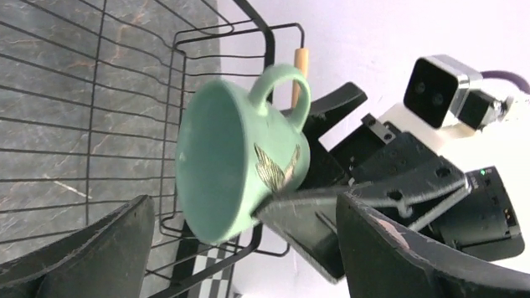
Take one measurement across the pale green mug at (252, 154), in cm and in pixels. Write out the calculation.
Actual size ≈ 8.4 cm
Edge pixels: (176, 154), (309, 154)
Size in pixels = 309 − 176 = 133 px
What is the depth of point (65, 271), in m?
0.076
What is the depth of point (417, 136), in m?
0.260
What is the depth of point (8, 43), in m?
0.323
